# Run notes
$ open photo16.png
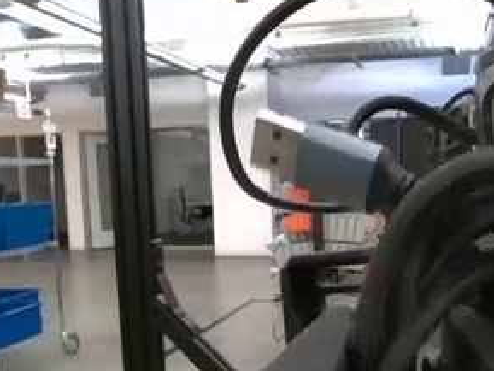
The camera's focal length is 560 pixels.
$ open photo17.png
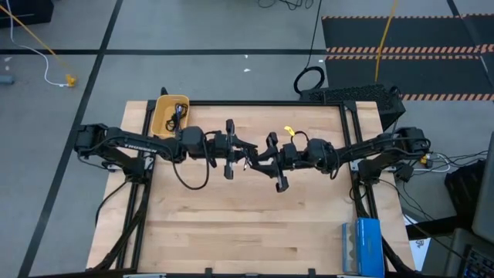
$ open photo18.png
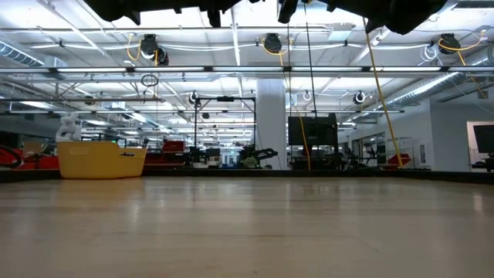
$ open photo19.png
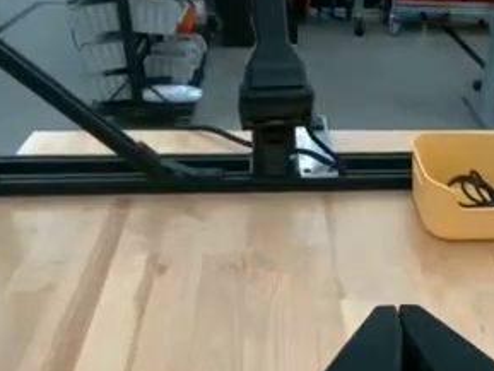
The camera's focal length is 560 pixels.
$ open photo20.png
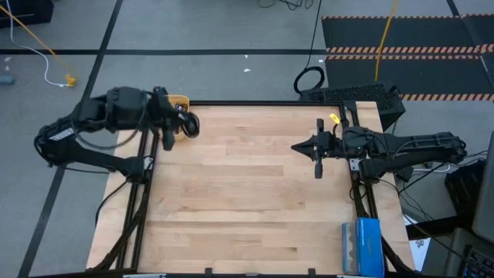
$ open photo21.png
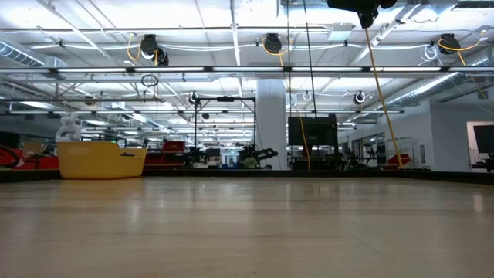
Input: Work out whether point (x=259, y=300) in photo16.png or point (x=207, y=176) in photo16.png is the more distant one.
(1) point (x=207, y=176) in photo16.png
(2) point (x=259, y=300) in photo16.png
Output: 1
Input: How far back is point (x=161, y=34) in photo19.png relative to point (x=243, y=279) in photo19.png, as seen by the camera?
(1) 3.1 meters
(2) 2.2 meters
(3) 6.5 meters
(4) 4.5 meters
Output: 2
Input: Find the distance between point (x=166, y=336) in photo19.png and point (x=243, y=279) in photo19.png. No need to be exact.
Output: 0.1 meters
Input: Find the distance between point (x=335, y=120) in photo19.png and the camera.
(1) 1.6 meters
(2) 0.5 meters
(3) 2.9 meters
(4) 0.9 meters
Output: 3
